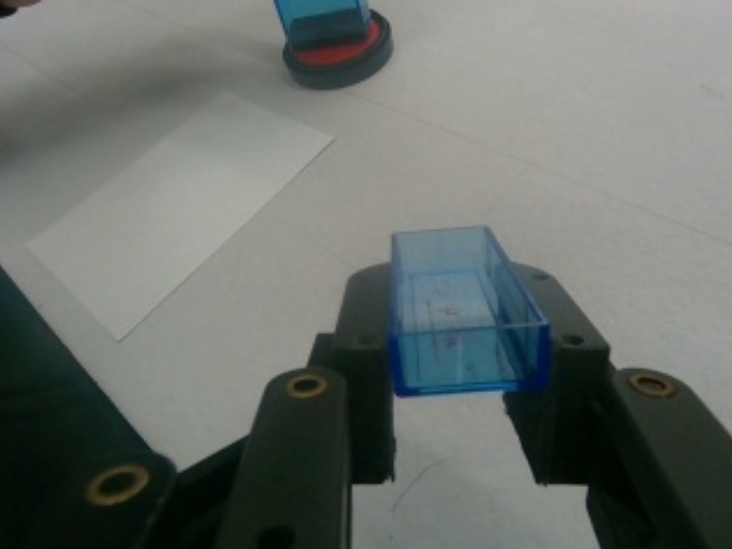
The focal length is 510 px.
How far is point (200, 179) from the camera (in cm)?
27.9
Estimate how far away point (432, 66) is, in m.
0.297
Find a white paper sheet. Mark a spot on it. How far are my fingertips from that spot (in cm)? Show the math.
Where the fingertips would meet: at (441, 306), depth ≈ 11.2 cm
White paper sheet: at (126, 249), depth ≈ 26.0 cm
Forward = object depth - fingertip depth = 26.0 - 11.2 = 14.8 cm
Right of the fingertips ≈ -15.2 cm
Down from the fingertips ≈ -2.1 cm
Total distance = √(forward² + right² + down²) = √(14.8² + (-15.2)² + (-2.1)²) = 21.3 cm
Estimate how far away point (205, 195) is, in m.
0.271
